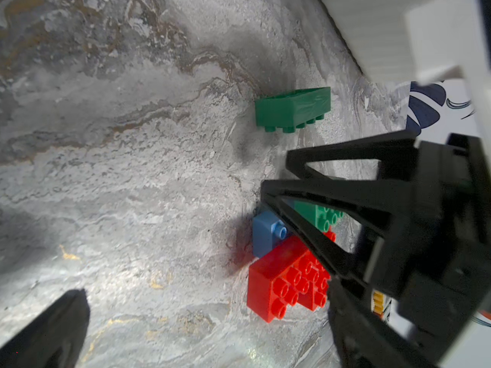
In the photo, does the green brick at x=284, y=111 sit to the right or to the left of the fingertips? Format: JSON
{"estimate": "right"}

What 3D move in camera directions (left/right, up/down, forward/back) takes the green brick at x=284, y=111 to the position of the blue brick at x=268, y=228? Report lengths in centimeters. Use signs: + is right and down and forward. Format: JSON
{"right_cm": -0.8, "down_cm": 8.2, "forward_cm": 1.4}

